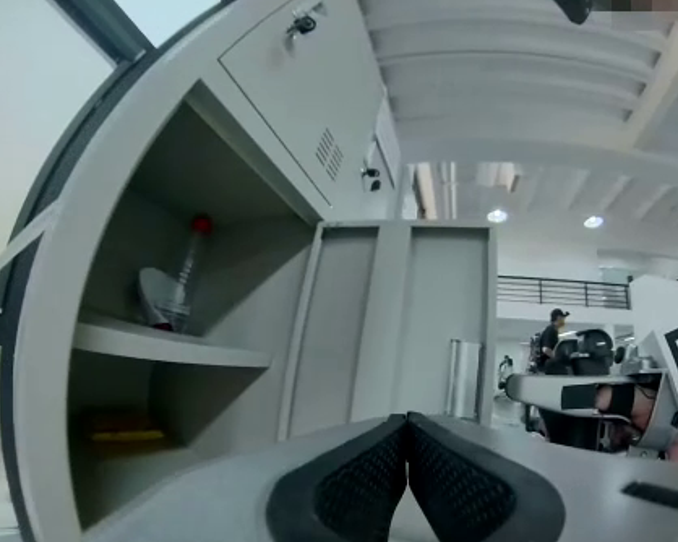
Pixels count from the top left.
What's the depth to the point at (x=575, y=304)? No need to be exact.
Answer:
430 centimeters
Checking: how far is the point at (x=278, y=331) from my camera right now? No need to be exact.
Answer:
37 centimeters
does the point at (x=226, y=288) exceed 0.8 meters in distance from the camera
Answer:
no
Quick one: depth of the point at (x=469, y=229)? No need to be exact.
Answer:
29 centimeters
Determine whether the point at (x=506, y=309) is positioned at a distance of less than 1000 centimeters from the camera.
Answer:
yes
